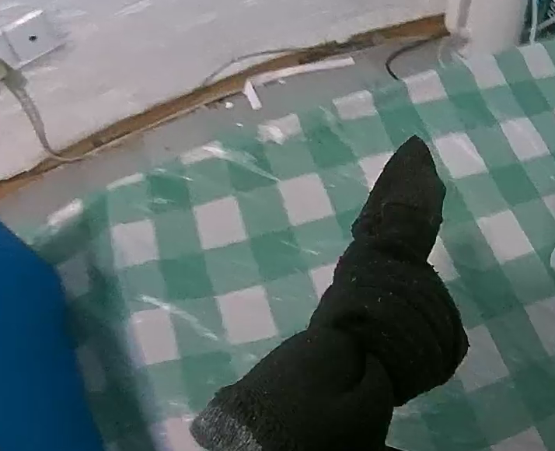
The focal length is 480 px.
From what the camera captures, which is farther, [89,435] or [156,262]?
[156,262]

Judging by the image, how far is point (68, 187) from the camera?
35.85 inches

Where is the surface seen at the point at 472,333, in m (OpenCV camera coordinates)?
(0.120, 0.064, 0.271)

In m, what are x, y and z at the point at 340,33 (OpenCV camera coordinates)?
(0.124, -0.402, 0.931)

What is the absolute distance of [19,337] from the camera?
0.242 meters

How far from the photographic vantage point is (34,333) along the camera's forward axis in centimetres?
26.2

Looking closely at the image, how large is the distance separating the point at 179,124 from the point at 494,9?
0.644m

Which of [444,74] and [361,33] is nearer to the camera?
[444,74]

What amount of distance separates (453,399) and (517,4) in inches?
31.04

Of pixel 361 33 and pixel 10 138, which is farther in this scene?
pixel 361 33

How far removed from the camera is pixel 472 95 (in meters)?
0.359

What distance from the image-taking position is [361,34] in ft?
3.108

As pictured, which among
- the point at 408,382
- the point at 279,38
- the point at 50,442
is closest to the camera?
the point at 408,382

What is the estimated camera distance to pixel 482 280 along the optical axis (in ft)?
0.952

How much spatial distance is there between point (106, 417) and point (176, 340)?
6.8cm

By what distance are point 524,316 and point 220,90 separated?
0.801 m

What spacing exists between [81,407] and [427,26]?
99.3 cm

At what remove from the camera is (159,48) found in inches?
32.94

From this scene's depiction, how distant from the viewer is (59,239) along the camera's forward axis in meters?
0.346

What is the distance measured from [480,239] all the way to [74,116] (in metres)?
0.830

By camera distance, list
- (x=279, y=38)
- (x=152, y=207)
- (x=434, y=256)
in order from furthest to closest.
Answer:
(x=279, y=38), (x=152, y=207), (x=434, y=256)

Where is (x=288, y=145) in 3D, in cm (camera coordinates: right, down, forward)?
(0.8, -5.9, 35.1)

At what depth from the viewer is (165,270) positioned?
310 millimetres
